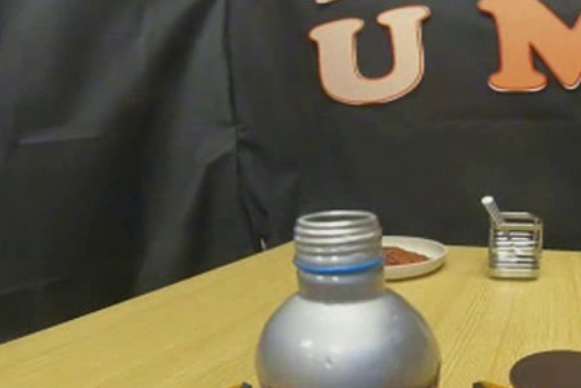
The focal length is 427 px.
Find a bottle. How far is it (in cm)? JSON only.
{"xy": [347, 373], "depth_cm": 14.2}
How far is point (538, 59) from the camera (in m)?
0.773
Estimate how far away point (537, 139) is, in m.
0.824
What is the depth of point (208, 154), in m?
1.142
